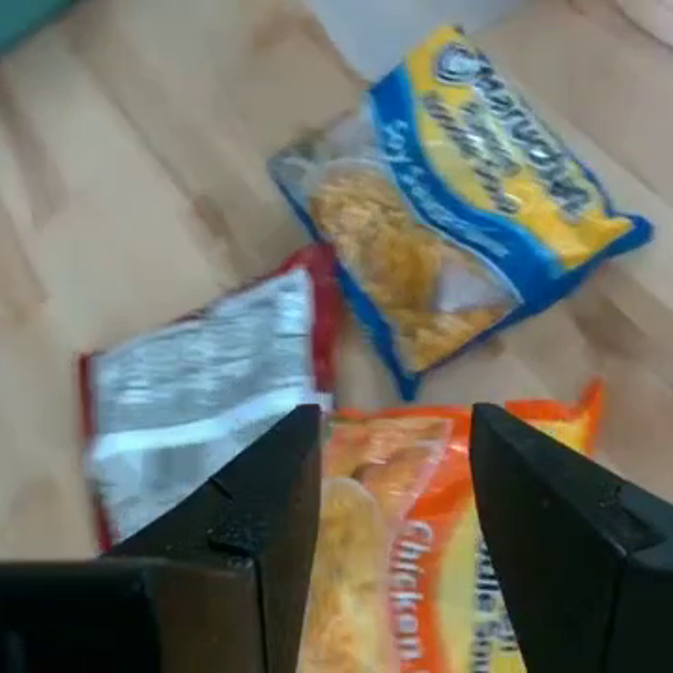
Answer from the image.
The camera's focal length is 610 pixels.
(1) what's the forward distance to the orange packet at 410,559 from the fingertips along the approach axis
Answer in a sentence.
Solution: The fingertips would come level with the orange packet at 410,559 after a forward move of 69 mm.
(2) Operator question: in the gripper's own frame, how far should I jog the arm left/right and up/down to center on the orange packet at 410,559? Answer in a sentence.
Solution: In the end effector's frame, pointing the fingers straight at the orange packet at 410,559 calls for a shift of 10 mm to the right and 88 mm down.
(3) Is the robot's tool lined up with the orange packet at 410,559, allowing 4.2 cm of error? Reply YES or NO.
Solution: NO
